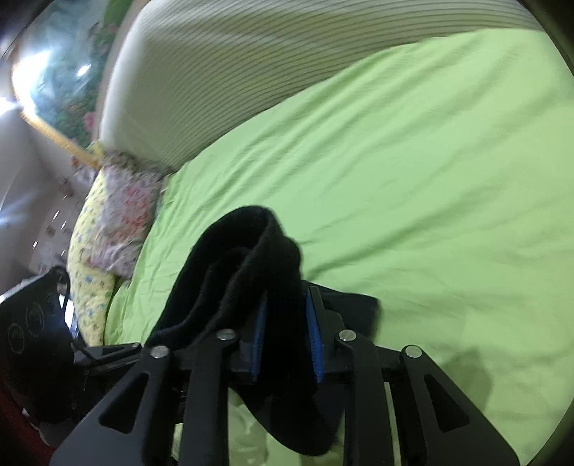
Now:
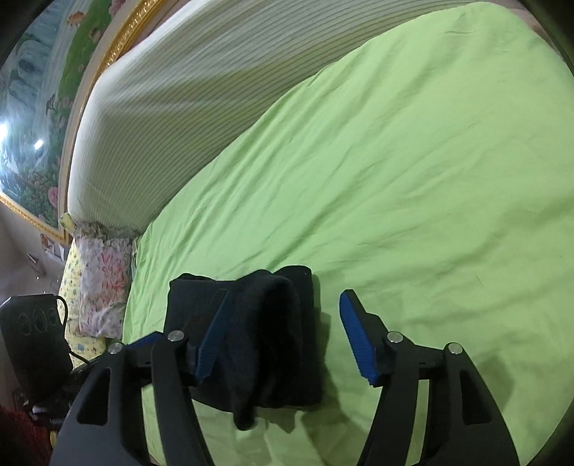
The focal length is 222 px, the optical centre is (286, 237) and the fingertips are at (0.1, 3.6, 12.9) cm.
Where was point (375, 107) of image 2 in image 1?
[492, 110]
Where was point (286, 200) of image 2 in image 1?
[363, 186]
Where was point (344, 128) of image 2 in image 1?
[451, 119]
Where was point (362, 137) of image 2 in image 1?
[477, 142]
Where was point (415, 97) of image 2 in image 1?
[538, 120]
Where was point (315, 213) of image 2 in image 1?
[402, 223]
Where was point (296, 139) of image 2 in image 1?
[387, 111]
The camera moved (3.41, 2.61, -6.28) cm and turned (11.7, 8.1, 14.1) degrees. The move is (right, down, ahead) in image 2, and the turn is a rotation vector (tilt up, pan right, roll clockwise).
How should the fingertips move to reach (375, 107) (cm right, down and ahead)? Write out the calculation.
In image 1: (492, 110)
Lens distortion: too large to triangulate
Depth ≈ 22.4 cm
Right of the camera ≈ 10.9 cm
Down from the camera ≈ -16.2 cm
From the fingertips = (right, down, depth) - fingertips = (10.9, -16.2, 22.4) - (0.1, 3.6, 12.9) = (10.8, -19.8, 9.5) cm
Would closing now pinch that exact spot? no
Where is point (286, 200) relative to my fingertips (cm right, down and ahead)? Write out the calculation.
In image 1: (363, 186)
Lens distortion: too large to triangulate
Depth ≈ 27.5 cm
Right of the camera ≈ -0.1 cm
Down from the camera ≈ -4.7 cm
From the fingertips = (right, down, depth) - fingertips = (-0.1, -4.7, 27.5) - (0.1, 3.6, 12.9) = (-0.2, -8.3, 14.6) cm
Would closing now pinch that exact spot? no
